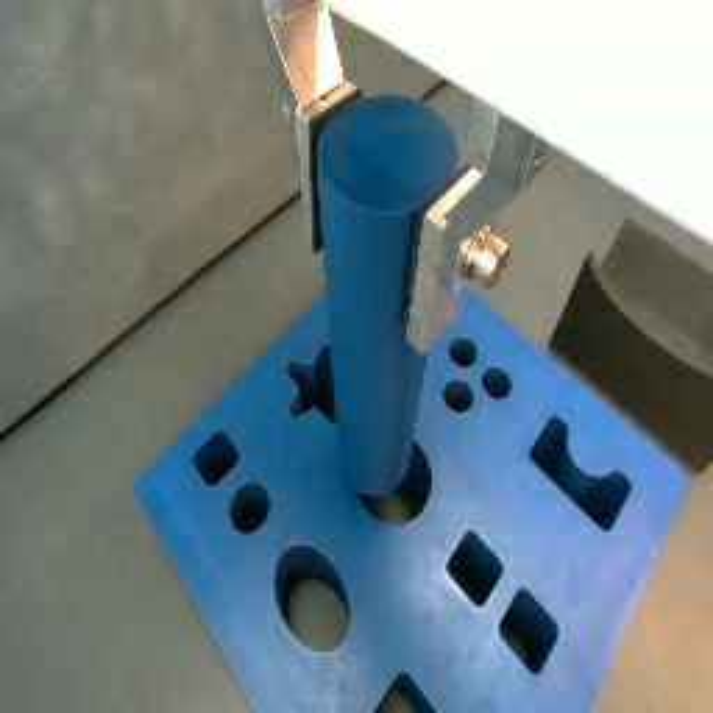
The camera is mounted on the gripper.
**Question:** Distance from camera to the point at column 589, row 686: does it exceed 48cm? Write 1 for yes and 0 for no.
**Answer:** 0

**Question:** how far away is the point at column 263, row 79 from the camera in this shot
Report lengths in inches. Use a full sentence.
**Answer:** The z-distance from the camera to the point at column 263, row 79 is 16.4in.

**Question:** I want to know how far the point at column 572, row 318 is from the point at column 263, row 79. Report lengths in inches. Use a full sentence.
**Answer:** From the point at column 572, row 318 to the point at column 263, row 79 it is 12.6in.

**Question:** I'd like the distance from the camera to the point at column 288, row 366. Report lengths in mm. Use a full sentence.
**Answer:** Along the camera's viewing axis, the point at column 288, row 366 is 291mm out.

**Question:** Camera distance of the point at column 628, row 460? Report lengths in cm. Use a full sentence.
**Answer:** The point at column 628, row 460 is at a depth of 25.3cm.

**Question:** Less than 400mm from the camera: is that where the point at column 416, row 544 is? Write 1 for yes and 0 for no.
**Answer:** 1

